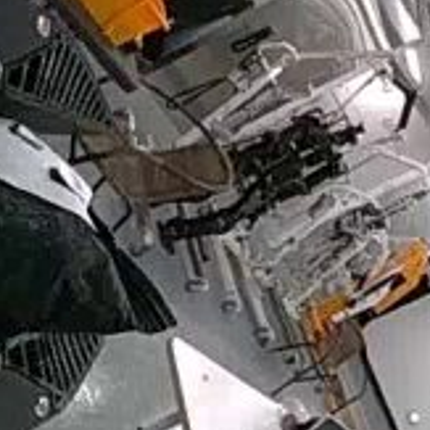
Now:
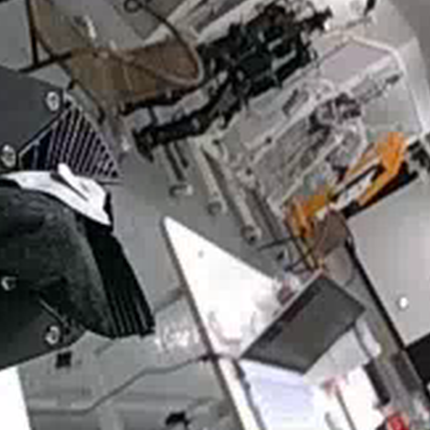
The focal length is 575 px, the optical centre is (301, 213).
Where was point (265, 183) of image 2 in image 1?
[283, 282]
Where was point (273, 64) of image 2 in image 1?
[302, 171]
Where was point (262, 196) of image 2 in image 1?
[278, 295]
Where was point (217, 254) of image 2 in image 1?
[223, 376]
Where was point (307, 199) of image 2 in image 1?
[323, 301]
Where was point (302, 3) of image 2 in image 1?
[336, 117]
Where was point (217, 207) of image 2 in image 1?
[232, 305]
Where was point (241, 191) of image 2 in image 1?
[258, 289]
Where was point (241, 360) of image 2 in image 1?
out of view
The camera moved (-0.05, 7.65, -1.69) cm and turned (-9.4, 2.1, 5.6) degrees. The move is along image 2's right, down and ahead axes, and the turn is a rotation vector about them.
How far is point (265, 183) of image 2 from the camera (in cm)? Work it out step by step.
Same point in image 1: (283, 282)
Lens distortion: small
Corrected for the turn = (283, 282) rotated by (9.4, -2.1, -5.6) degrees = (264, 190)
Shift in y = 190 - 183 = 7 px, too small to triangulate
Depth by eye ≈ 560.6 cm
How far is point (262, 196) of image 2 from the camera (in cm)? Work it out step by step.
Same point in image 1: (278, 295)
Lens distortion: small
Corrected for the turn = (278, 295) rotated by (9.4, -2.1, -5.6) degrees = (261, 203)
Shift in y = 203 - 196 = 7 px, too small to triangulate
Depth by eye ≈ 560.7 cm
